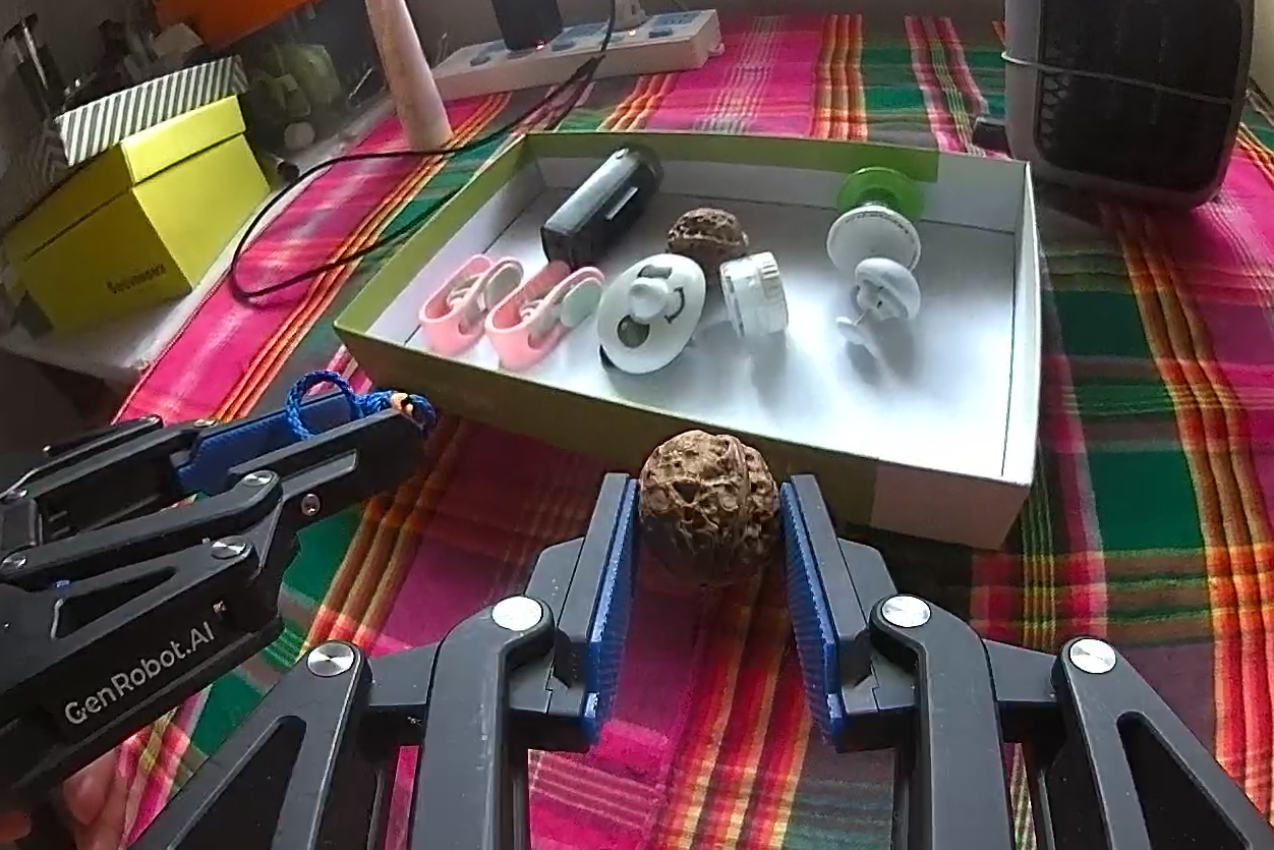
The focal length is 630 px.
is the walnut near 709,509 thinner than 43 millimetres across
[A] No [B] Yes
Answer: B
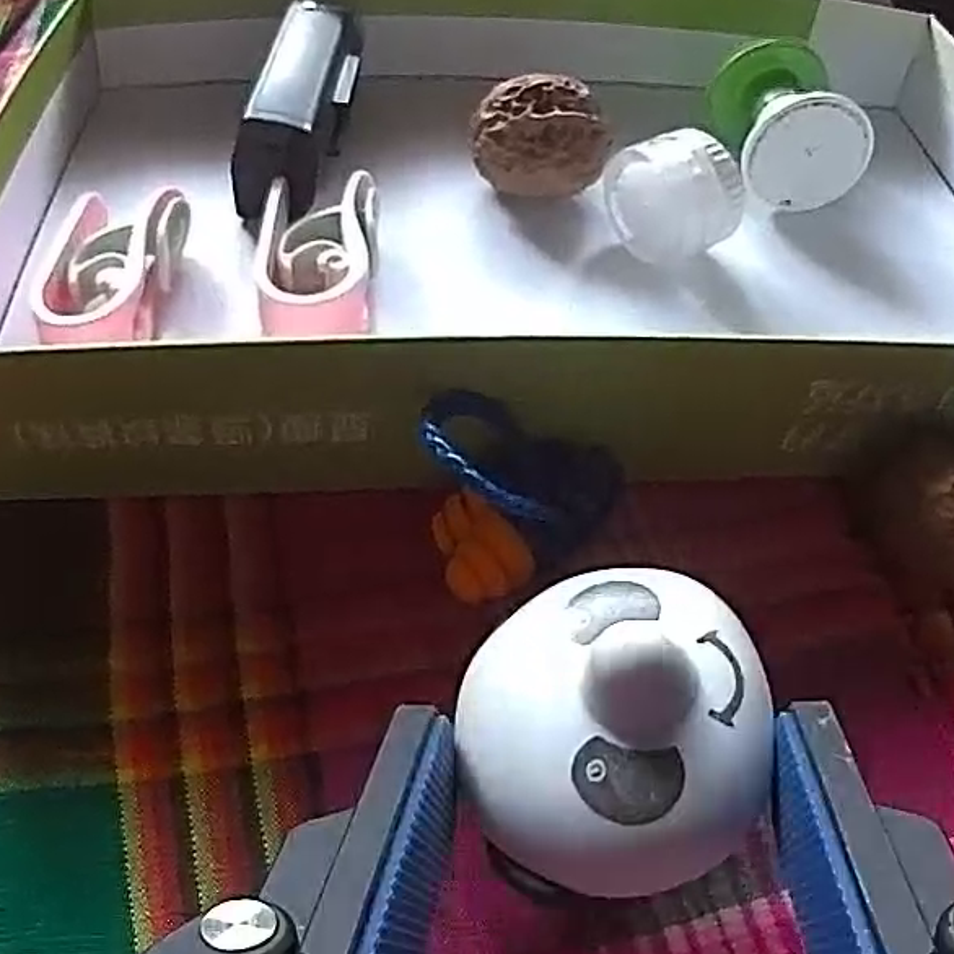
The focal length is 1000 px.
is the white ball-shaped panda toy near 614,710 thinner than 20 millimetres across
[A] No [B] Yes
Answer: A
